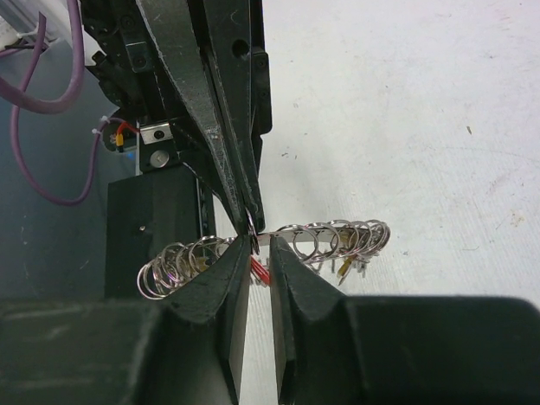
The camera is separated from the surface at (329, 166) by 17.8 inches.
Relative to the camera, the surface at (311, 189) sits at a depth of 17.4 inches.
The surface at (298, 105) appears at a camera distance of 19.6 inches.
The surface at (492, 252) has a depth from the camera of 14.7 inches.
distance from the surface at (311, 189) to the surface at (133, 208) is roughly 9.9 inches
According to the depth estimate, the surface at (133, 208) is 18.9 inches from the camera.
